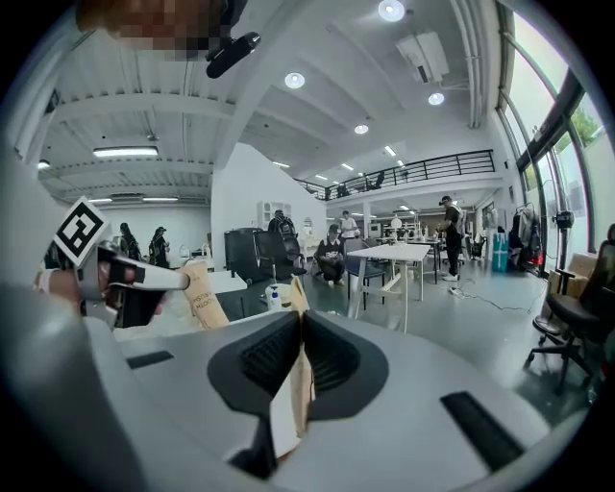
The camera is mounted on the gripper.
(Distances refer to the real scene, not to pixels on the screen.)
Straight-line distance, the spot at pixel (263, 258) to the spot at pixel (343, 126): 6.6 m.
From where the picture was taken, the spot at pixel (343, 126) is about 5.2 m away.
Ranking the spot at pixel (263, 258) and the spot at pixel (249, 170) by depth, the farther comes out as the spot at pixel (249, 170).
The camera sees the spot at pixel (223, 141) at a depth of 1.7 m.
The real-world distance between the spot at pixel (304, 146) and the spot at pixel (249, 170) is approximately 4.4 m.
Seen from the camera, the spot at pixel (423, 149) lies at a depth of 3.9 m.
